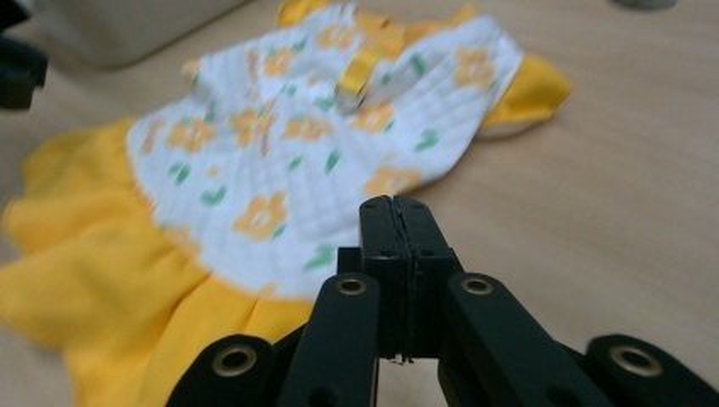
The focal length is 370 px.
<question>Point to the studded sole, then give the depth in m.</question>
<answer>studded sole not found</answer>
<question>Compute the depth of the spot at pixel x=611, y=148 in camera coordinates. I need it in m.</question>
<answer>0.20</answer>
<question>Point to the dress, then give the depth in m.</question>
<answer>x=323, y=128, 0.22 m</answer>
